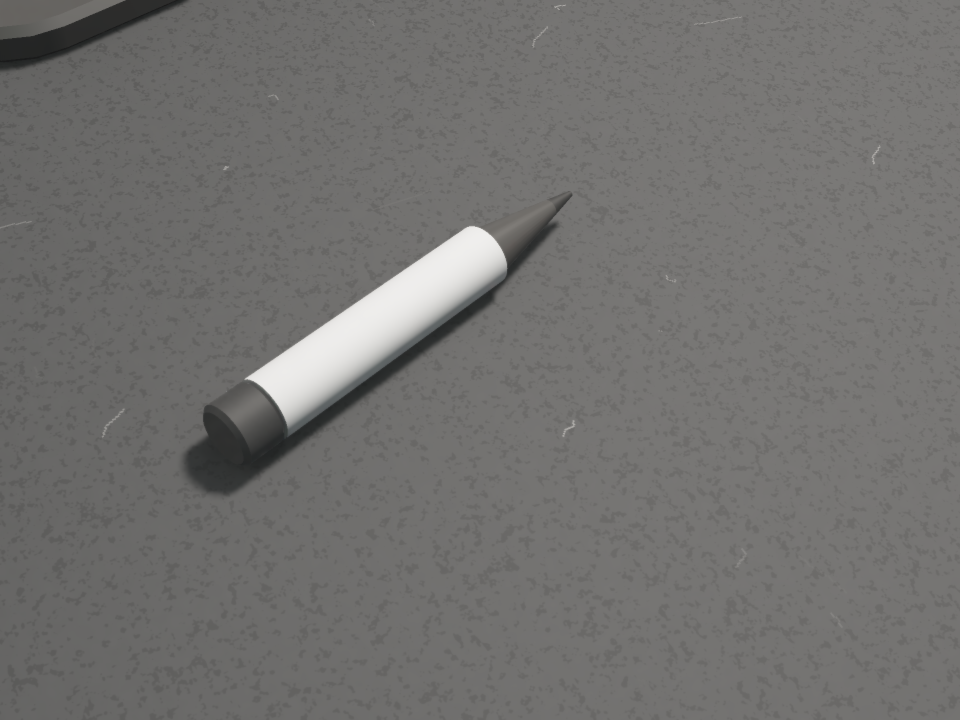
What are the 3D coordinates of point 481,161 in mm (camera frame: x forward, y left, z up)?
(308, 0, 46)

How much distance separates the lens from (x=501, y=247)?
275mm

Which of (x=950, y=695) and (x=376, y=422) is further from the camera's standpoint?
(x=376, y=422)

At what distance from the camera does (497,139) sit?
0.313 metres

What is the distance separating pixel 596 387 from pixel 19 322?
0.116 m

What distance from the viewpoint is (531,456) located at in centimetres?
25.5

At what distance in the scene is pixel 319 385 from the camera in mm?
248

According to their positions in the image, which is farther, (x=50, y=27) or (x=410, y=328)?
(x=50, y=27)

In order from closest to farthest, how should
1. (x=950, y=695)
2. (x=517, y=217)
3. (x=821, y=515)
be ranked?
(x=950, y=695)
(x=821, y=515)
(x=517, y=217)

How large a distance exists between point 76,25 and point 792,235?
6.91 inches

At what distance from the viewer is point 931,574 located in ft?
0.805

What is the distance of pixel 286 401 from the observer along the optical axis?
0.244 meters

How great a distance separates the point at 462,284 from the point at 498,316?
14 millimetres

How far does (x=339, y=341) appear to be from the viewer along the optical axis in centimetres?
25.2

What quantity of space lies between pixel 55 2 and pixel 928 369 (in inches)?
8.55

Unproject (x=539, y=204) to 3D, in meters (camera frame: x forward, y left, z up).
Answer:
(0.287, -0.013, 0.034)

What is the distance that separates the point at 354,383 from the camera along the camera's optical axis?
255 mm

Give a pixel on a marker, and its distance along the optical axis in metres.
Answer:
[369, 335], 0.255 metres
